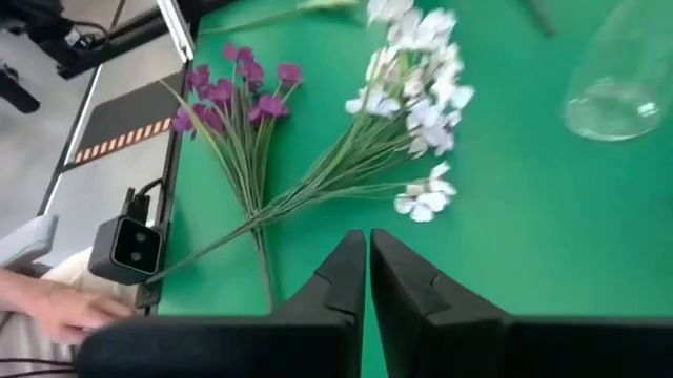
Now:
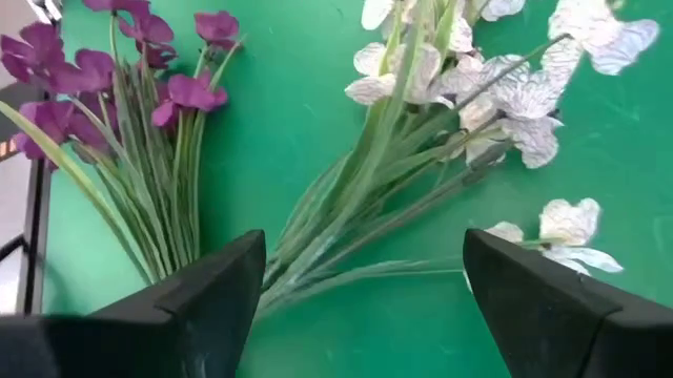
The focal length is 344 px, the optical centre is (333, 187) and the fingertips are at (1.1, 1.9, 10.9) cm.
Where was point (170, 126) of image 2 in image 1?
[256, 122]
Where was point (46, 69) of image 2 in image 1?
[202, 87]
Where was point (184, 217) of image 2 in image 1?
[258, 170]
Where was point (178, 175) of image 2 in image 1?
[258, 147]
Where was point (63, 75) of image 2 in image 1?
[209, 90]
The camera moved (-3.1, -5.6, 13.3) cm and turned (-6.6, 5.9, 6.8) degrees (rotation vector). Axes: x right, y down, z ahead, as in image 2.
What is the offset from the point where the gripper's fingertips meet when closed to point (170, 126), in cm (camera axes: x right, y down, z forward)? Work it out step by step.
Same point in image 1: (256, 122)
Lens distortion: small
Corrected for the turn = (256, 122) rotated by (6.6, -5.9, -6.8) degrees = (205, 90)
Disparity in y = 90 − 126 = -36 px
Pixels from centre = 90 − 187 = -97 px
Depth = (focal length × move down − pixels from centre × move ahead) ÷ disparity = (344 × (-5.6) − (-97) × 13.3) ÷ (-36) = (-1926.4 − (-1290.1)) ÷ (-36) = -636.3 ÷ (-36) = 17.7 cm
Right of the camera = (x − centre x) × depth ÷ focal length = (170 − 333) × 17.7 ÷ 344 = -8.4 cm
Down from the camera = (y − centre y) × depth ÷ focal length = (126 − 187) × 17.7 ÷ 344 = -3.1 cm
Offset = (right, down, depth) − fingertips = (-8.4, -3.1, 17.7) − (1.1, 1.9, 10.9) = (-9.5, -5.0, 6.8) cm
Between the fingers? no
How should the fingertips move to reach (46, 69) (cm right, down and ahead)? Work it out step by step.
Same point in image 1: (202, 87)
Lens distortion: small
Corrected for the turn = (202, 87) rotated by (6.6, -5.9, -6.8) degrees = (139, 56)
Disparity in x = 139 − 46 = 93 px
Pixels from centre = 139 − 333 = -194 px
Depth = (focal length × move right − pixels from centre × move ahead) ÷ disparity = (344 × (-3.1) − (-194) × 13.3) ÷ 93 = (-1066.4 − (-2580.2)) ÷ 93 = 1513.8 ÷ 93 = 16.3 cm
Right of the camera ≈ -13.8 cm
Down from the camera ≈ -5.6 cm
Offset = (right, down, depth) − fingertips = (-13.8, -5.6, 16.3) − (1.1, 1.9, 10.9) = (-14.9, -7.5, 5.4) cm
Between the fingers? no
